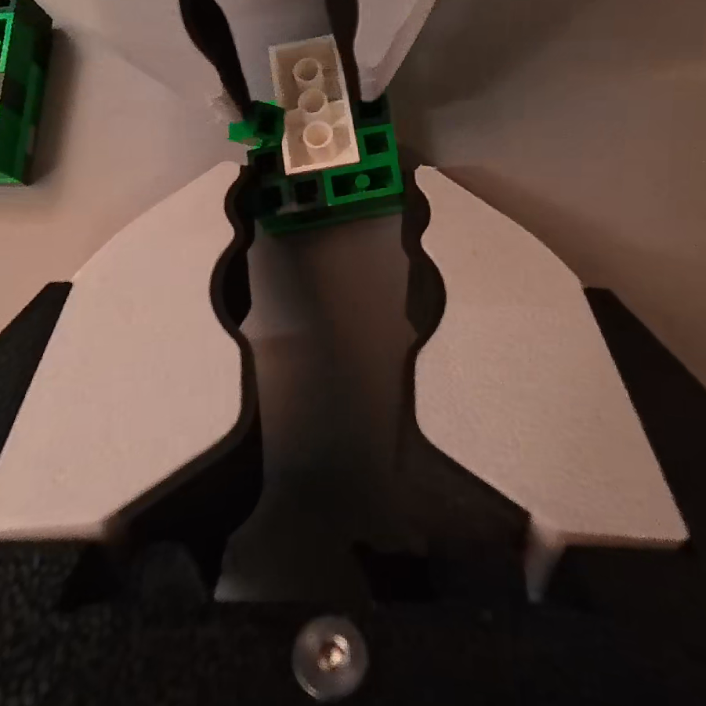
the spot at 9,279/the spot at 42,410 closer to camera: the spot at 42,410
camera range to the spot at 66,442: 7.3 centimeters
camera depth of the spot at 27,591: 6.2 centimeters
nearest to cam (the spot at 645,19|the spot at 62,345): the spot at 62,345
